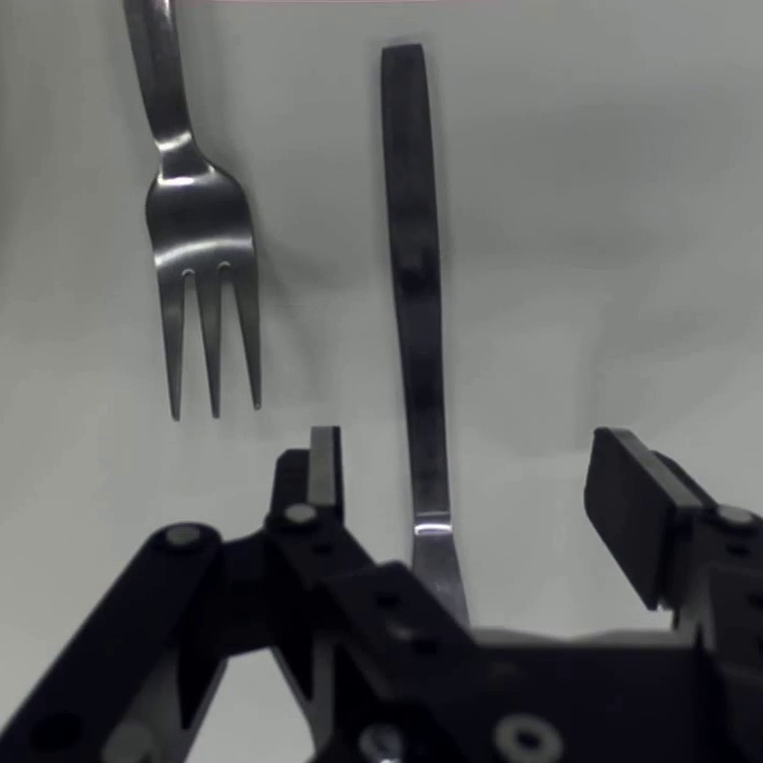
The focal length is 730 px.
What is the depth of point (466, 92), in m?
0.17
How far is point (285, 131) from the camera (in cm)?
17.2
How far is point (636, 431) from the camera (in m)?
0.18
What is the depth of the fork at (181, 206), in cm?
17.2
